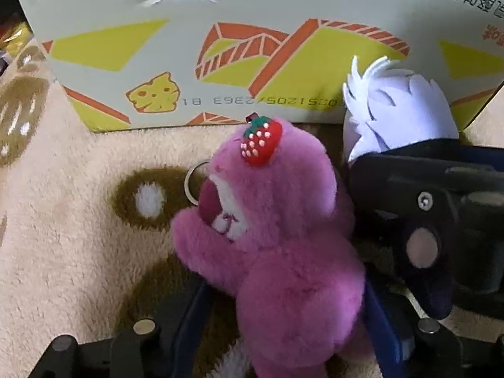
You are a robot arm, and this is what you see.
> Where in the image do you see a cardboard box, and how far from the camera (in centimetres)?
(270, 37), 10.6 centimetres
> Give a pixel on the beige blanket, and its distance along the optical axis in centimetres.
(50, 216), 12.9 centimetres
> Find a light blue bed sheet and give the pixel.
not found
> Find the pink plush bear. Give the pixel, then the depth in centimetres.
(285, 263), 9.2 centimetres
